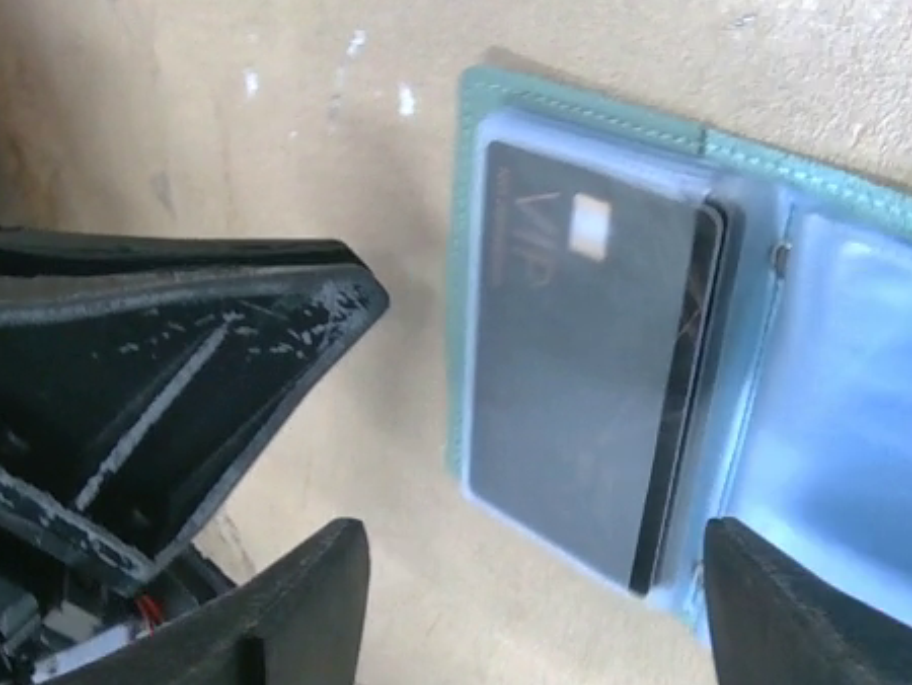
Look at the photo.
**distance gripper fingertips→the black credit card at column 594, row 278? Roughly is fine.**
I'd put it at 5 centimetres.

